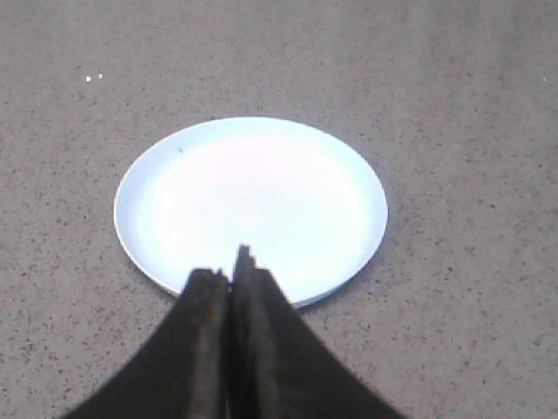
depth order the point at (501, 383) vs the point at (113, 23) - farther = the point at (113, 23)
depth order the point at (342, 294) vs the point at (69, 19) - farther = the point at (69, 19)
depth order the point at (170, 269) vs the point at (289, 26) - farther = the point at (289, 26)
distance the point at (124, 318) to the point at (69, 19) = 39.5 cm
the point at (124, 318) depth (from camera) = 36.7 cm
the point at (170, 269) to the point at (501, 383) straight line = 19.9 cm
